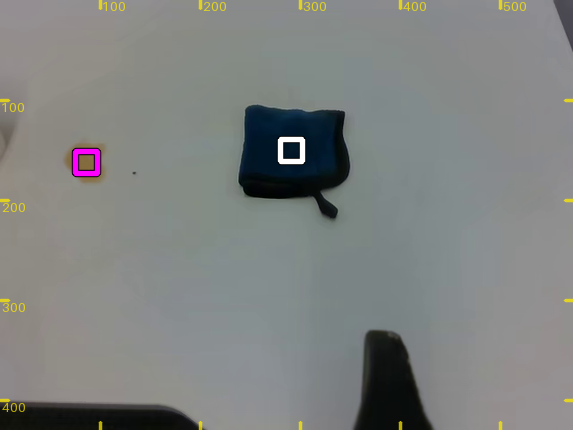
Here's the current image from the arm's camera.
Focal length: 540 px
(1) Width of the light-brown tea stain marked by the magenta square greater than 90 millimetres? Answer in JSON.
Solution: {"value": false}
